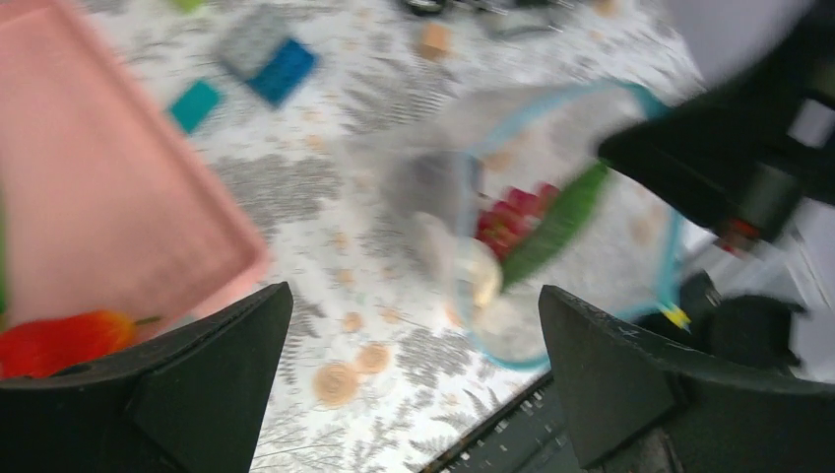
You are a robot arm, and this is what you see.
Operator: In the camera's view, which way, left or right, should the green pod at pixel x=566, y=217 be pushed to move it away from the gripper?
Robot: right
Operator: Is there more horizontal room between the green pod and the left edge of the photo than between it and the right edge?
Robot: yes
